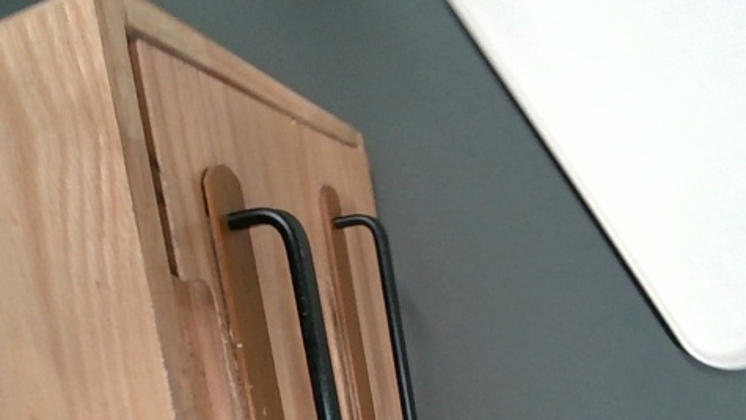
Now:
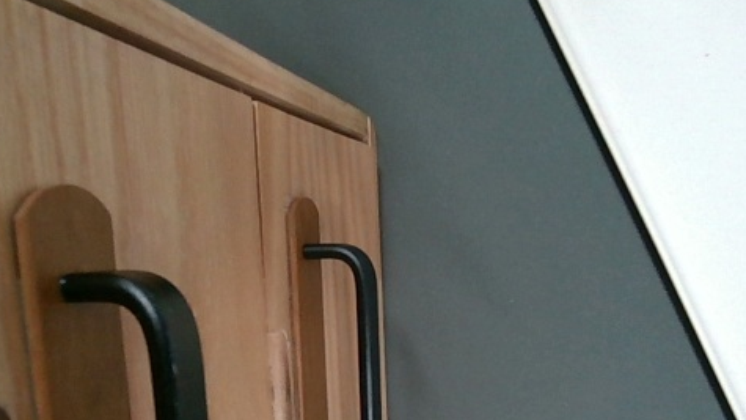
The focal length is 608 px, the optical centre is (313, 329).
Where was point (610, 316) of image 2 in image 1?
[559, 254]
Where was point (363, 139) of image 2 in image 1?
[357, 146]
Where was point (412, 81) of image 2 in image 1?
[386, 99]
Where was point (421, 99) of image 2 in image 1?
[395, 112]
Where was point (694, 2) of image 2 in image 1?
[581, 20]
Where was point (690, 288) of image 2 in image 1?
[613, 223]
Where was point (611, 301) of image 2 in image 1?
[558, 242]
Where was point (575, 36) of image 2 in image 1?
[502, 53]
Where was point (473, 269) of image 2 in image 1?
[452, 234]
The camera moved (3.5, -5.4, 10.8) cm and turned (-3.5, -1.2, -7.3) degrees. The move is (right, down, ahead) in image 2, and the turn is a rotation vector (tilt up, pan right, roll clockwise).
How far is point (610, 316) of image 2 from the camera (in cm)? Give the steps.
Match in image 1: (559, 254)
Lens distortion: small
Without the rotation = (559, 254) rotated by (3.5, 1.2, 7.3) degrees = (586, 249)
Parallax in y = 249 − 316 = -67 px
Pixels from centre = 249 − 329 = -80 px
Depth = (focal length × move down − pixels from centre × move ahead) / parallax = (608 × (-5.4) − (-80) × 10.8) / (-67) = (-3283.2 − (-864)) / (-67) = -2419.2 / (-67) = 36.1 cm
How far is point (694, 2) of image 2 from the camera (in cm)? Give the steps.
Match in image 1: (581, 20)
Lens distortion: small
Without the rotation = (581, 20) rotated by (3.5, 1.2, 7.3) degrees = (647, 8)
Parallax in x = 647 − 694 = -47 px
Pixels from centre = 647 − 313 = 334 px
Depth = (focal length × move right − pixels from centre × move ahead) / parallax = (608 × 3.5 − 334 × 10.8) / (-47) = (2128 − 3607.2) / (-47) = -1479.2 / (-47) = 31.5 cm
